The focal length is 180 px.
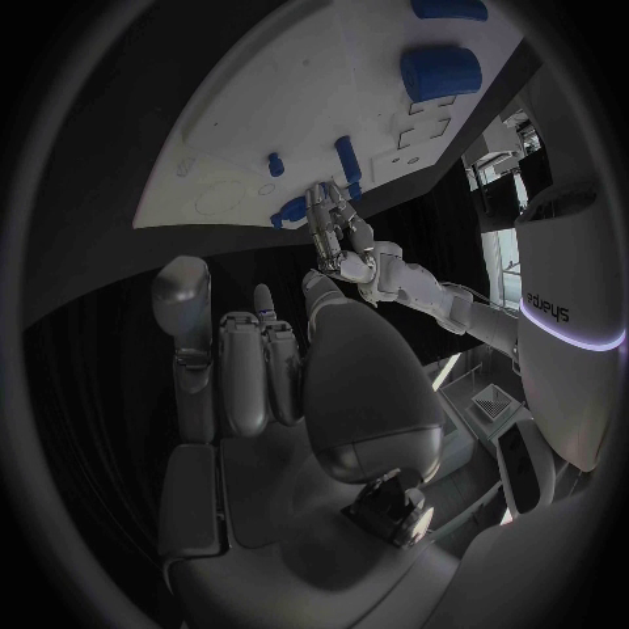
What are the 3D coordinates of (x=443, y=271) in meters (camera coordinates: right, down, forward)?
(1.132, -0.287, 1.231)

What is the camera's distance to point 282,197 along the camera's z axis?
0.807ft

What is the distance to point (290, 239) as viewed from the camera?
0.544m

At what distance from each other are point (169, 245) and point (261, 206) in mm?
144

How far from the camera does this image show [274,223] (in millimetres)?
301

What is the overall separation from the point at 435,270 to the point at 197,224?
63.25 inches

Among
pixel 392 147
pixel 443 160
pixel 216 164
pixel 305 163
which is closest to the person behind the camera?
pixel 216 164

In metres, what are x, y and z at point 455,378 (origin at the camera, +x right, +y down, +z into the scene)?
(2.357, 0.831, 2.220)

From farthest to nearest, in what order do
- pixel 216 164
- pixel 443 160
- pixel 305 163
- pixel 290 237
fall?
pixel 290 237 → pixel 443 160 → pixel 305 163 → pixel 216 164

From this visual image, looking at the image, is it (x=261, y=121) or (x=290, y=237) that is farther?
(x=290, y=237)

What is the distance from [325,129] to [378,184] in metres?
0.266

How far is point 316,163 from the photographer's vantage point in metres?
0.172

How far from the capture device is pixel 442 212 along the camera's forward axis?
110.9 centimetres

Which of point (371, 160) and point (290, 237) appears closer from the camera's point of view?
point (371, 160)

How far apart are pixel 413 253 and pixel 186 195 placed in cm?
148.5

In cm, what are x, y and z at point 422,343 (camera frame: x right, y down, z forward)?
(96.2, 20.4, 132.3)

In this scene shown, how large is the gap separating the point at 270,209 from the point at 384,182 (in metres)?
0.261

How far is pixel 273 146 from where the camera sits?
0.390 ft

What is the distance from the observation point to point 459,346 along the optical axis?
1.224 meters

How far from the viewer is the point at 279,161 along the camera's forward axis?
0.425 ft

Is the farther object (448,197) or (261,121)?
(448,197)

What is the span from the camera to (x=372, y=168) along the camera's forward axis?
0.804ft

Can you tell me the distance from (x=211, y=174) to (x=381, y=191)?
43.6cm
